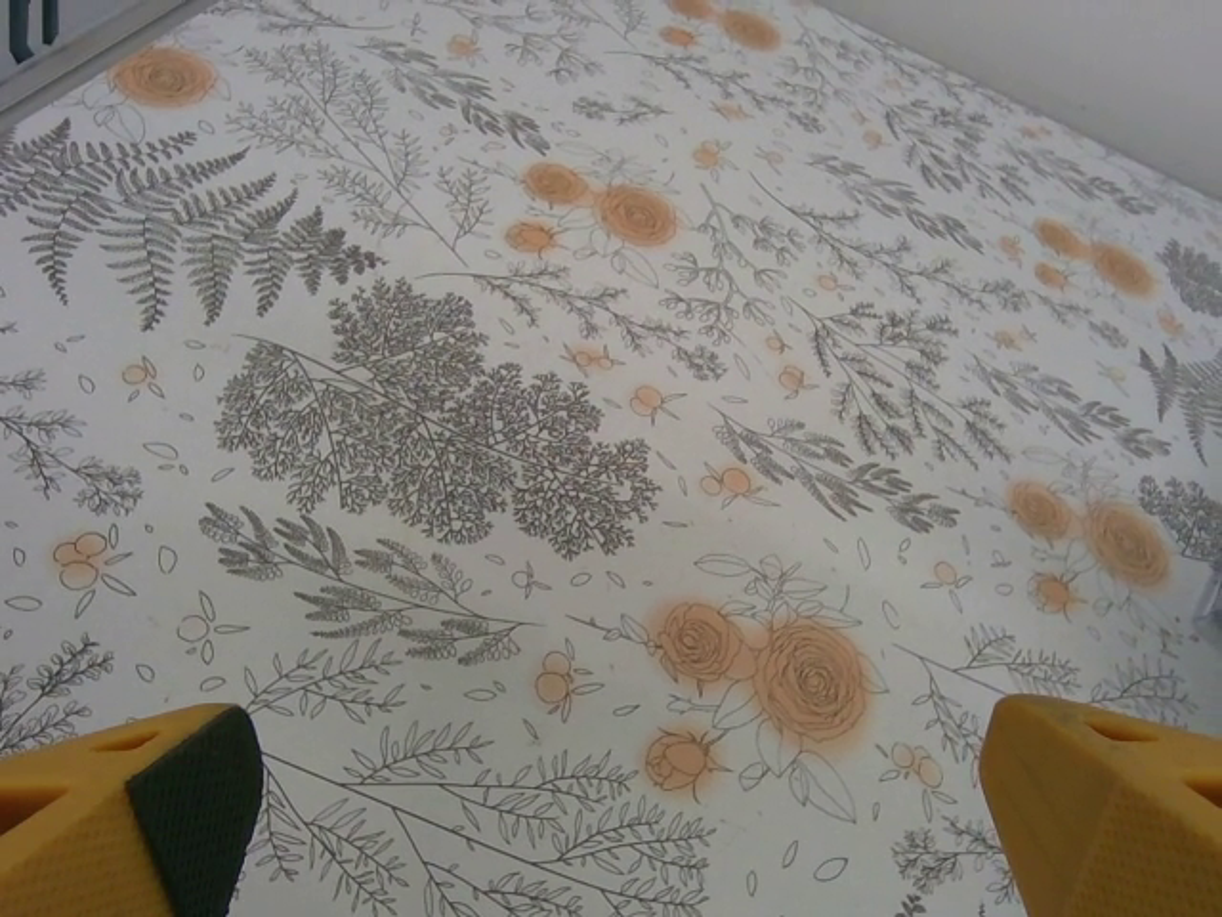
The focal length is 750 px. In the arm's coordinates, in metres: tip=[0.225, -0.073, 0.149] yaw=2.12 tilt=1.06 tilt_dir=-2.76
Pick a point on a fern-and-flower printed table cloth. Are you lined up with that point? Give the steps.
Fern-and-flower printed table cloth: at (617, 411)
Going straight down, the gripper lands at: (481, 859)
Error right in the picture ≈ 0.039 m
Error up in the picture ≈ 0.157 m
Picture right, in the arm's axes = (cos(yaw), sin(yaw)) = (cos(2.12), sin(2.12)) = (-0.522, 0.853)
Picture up, in the arm's axes = (-sin(yaw), cos(yaw)) = (-0.853, -0.522)
Move = error right · picture right + error up · picture up = 0.039 · (-0.522, 0.853) + 0.157 · (-0.853, -0.522) = (-0.154, -0.049) m
Target = tip + move = (0.225, -0.073) + (-0.154, -0.049) = (0.071, -0.122) m
Length of the move = √((-0.154)² + (-0.049)²) = 0.162 m
Lined up (within 0.02 m)? 0.162 ≥ 0.02, so no
